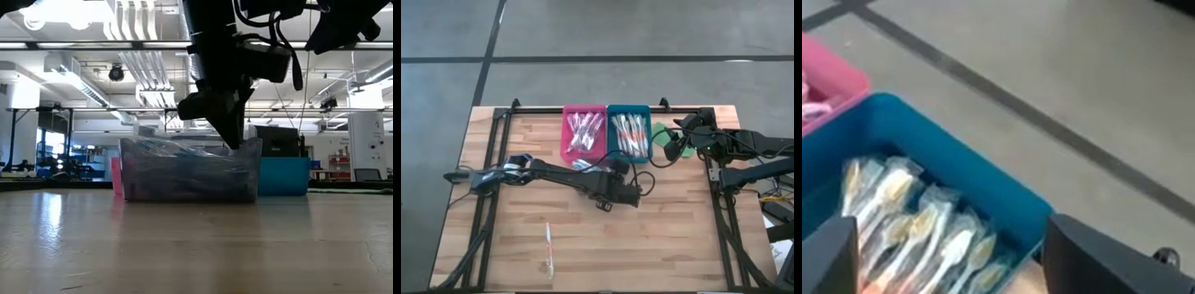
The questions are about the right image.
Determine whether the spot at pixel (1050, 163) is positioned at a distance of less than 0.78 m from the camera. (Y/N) N.
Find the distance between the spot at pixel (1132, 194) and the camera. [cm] 179.3 cm.
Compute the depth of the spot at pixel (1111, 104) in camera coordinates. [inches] 82.5 in.
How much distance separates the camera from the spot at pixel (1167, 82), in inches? 89.4 in.
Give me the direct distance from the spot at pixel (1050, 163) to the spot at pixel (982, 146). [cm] 22.7 cm.
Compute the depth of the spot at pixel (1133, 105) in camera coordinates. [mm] 2117 mm.
